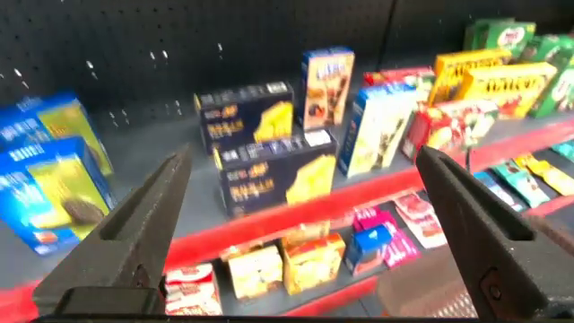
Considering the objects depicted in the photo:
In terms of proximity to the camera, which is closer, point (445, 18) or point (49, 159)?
point (49, 159)

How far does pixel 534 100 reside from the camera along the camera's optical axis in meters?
0.63

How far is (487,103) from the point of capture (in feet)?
1.65

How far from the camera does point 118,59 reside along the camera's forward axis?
49.5 centimetres

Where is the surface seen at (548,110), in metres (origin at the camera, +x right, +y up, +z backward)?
(0.603, 0.109, -0.654)

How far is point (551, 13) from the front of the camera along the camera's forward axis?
2.655 ft

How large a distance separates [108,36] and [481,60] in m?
0.69

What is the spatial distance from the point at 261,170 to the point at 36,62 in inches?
15.88

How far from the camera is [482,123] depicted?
0.50 meters

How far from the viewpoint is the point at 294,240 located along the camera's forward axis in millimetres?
715

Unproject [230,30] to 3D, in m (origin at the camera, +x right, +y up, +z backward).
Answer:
(-0.094, 0.232, -0.531)

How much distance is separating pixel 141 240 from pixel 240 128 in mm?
431

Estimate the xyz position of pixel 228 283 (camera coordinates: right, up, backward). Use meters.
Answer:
(-0.148, -0.338, -0.792)

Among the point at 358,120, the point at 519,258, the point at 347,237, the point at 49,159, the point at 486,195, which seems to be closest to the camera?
the point at 519,258

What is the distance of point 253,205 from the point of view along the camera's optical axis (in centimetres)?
41.1

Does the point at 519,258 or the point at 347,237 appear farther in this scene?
the point at 347,237

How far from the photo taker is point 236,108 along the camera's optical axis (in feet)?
1.55

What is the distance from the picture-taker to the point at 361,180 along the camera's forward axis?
0.47m

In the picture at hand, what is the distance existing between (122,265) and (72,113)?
0.40 m

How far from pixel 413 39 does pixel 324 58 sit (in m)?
0.35

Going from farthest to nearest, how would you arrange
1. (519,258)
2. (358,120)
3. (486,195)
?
(358,120) → (486,195) → (519,258)

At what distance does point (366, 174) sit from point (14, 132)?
0.48m

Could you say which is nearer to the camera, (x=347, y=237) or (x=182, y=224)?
(x=182, y=224)
